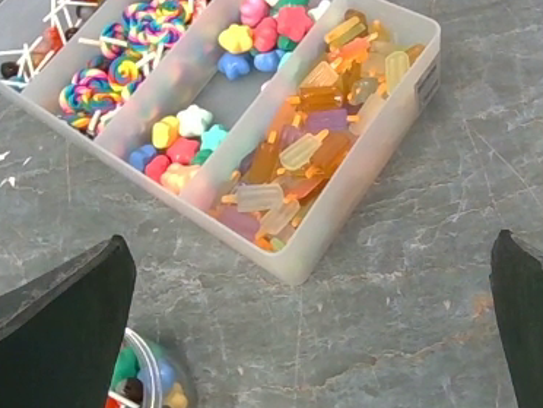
Depth estimate for the spot at (294,407), please. [inches]
Answer: 13.8 in
The spot at (429,125) is how far from the camera (inches)?
Answer: 15.7 in
How far is the spot at (386,385) from where the picture was taken (inches)?
Answer: 13.5 in
